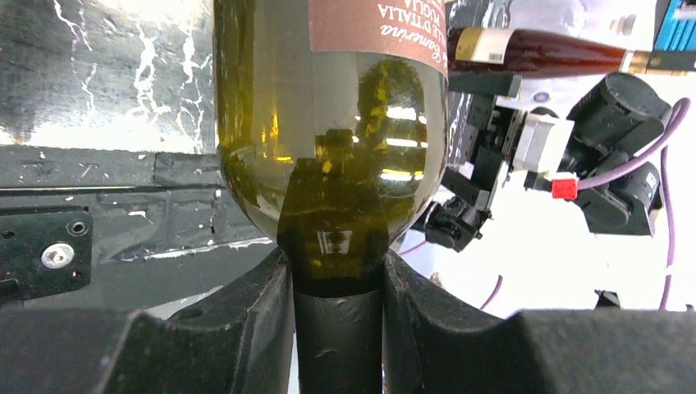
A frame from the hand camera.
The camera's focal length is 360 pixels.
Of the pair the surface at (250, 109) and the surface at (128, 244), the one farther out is the surface at (128, 244).
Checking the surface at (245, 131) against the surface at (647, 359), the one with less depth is the surface at (647, 359).
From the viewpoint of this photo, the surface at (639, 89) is 337 mm away.
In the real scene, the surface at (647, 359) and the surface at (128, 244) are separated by 356 mm, point to point.
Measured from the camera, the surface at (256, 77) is 92 mm away.
